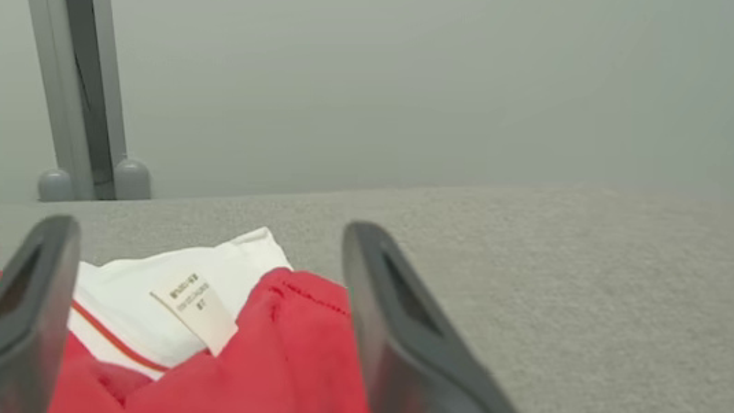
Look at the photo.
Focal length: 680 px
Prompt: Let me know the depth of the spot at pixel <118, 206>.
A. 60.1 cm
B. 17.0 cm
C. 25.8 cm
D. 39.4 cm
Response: D.

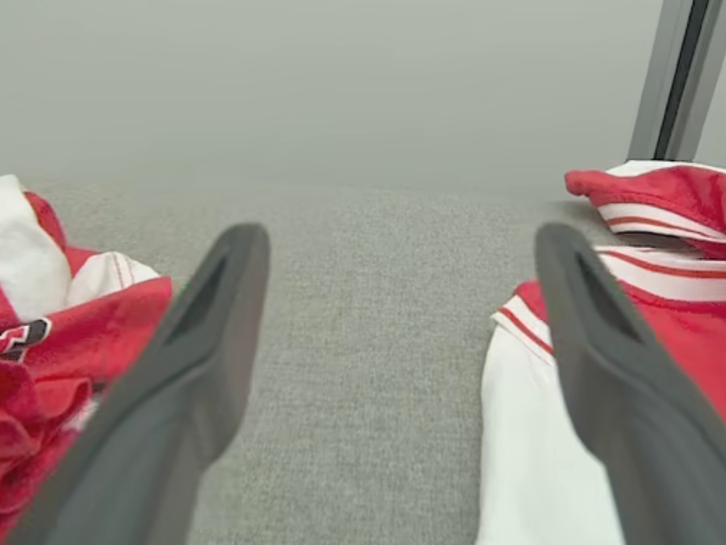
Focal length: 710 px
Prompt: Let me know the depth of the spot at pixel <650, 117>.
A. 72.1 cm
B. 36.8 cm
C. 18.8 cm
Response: A.

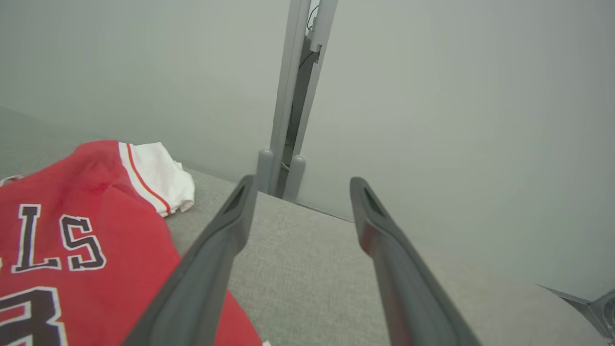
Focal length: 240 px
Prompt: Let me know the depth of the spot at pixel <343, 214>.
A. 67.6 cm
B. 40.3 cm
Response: A.

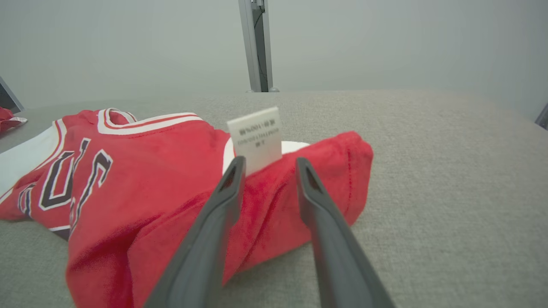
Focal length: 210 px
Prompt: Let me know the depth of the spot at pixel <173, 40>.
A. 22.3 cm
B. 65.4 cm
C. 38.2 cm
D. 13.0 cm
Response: B.

